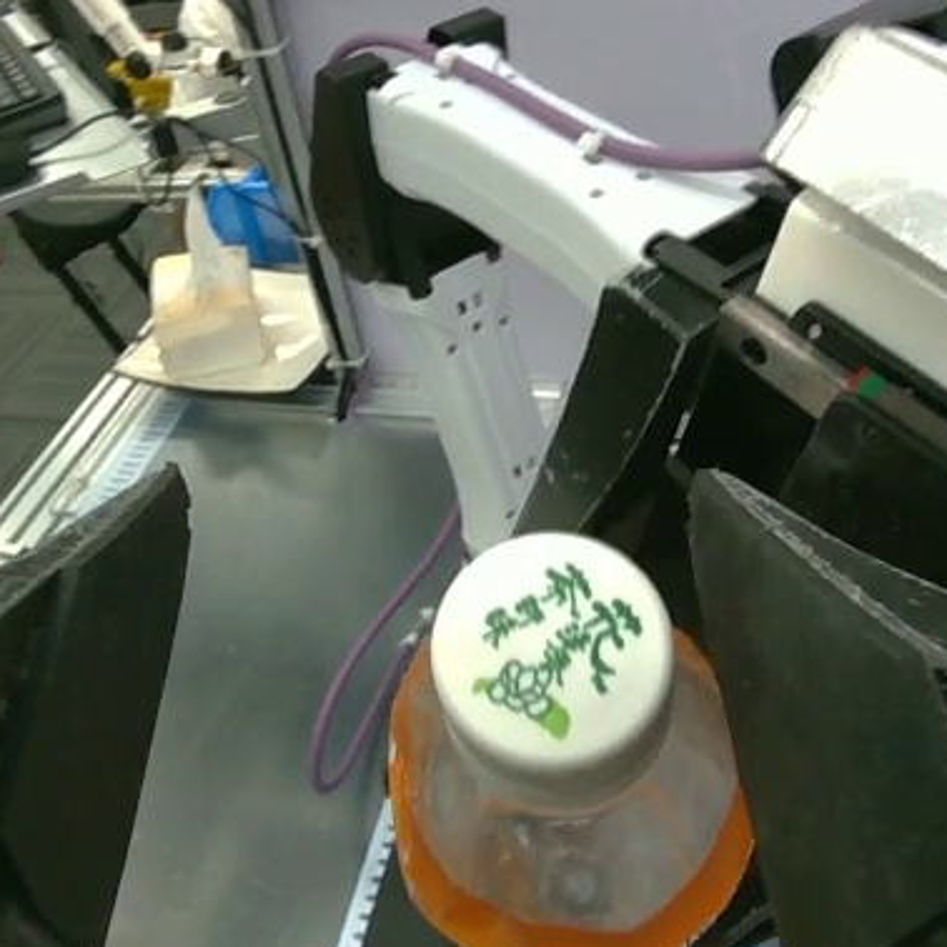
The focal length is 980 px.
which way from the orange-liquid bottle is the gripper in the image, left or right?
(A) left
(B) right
A
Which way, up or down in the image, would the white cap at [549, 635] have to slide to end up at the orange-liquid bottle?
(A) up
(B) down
B
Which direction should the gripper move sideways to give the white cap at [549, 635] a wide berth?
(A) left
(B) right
A
